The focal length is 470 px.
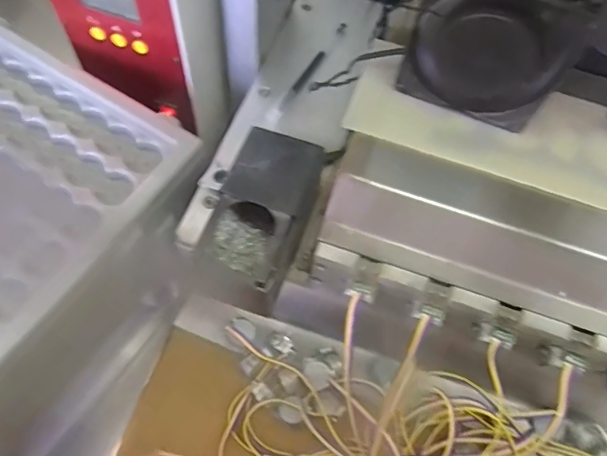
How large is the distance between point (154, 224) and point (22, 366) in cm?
13.3

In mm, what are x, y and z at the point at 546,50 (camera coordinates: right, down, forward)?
(140, -102, 272)

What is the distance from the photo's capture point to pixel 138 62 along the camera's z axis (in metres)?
0.420

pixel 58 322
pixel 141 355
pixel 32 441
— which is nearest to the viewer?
pixel 58 322

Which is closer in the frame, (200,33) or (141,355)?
(200,33)

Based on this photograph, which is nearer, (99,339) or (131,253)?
(131,253)

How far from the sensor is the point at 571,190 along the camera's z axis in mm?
307

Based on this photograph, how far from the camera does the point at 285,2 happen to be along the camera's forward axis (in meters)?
0.479

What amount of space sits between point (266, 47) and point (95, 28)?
151 mm

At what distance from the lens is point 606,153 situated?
31.7 centimetres

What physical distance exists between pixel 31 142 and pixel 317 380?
31.0cm

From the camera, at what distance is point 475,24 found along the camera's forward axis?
0.271m

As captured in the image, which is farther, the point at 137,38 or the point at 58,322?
the point at 137,38

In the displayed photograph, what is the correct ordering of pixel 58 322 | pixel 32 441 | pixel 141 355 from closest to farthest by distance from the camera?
pixel 58 322, pixel 32 441, pixel 141 355

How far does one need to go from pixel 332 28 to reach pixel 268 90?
4.14 inches

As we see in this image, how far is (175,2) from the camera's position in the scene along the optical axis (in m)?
0.355

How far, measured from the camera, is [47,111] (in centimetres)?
41.3

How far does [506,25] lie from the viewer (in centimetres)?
26.9

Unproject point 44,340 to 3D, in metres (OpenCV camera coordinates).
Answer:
(-0.180, 0.078, 0.329)

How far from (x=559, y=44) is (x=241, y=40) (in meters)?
0.258

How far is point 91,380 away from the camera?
1.421 feet

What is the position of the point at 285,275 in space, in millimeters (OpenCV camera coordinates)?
(-13, 36, 354)

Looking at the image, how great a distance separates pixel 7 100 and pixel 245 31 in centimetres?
21.4
